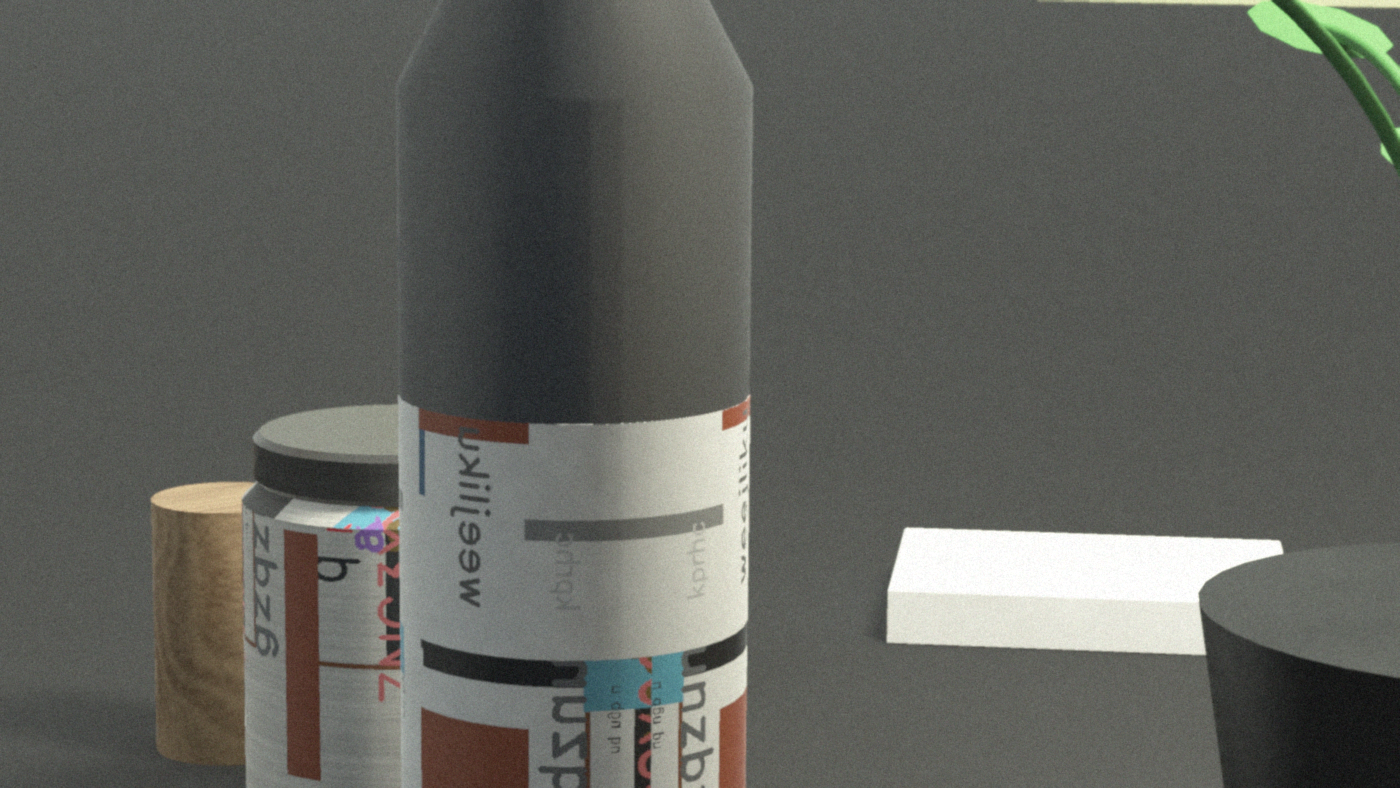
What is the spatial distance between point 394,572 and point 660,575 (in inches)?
5.49

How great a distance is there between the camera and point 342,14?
192.39 inches

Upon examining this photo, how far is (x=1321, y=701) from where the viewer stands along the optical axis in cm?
67.5

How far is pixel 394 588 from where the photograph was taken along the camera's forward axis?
0.890m

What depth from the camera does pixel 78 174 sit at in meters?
2.681

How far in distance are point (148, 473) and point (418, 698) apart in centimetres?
69.6

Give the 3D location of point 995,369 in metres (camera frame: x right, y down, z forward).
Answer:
(0.163, -0.014, 1.762)

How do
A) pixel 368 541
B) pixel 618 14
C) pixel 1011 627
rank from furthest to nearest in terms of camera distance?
1. pixel 1011 627
2. pixel 368 541
3. pixel 618 14

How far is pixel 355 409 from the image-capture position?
95.7 centimetres

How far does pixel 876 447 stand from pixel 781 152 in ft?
4.556

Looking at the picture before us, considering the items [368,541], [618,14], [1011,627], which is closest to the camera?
[618,14]

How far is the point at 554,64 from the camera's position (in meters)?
0.749

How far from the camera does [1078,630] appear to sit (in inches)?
45.72

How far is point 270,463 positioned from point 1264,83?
2955 millimetres

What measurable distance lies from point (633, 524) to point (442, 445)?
0.050 m

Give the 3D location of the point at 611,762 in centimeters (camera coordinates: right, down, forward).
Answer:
(-2.1, 8.9, 77.6)

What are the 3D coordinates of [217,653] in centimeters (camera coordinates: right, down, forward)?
(-15.2, 8.2, 100.8)

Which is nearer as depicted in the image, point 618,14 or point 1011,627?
point 618,14

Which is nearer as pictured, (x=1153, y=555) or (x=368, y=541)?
(x=368, y=541)

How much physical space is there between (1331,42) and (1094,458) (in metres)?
0.841

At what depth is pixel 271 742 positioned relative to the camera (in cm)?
91.4

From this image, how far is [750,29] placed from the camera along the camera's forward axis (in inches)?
181.74
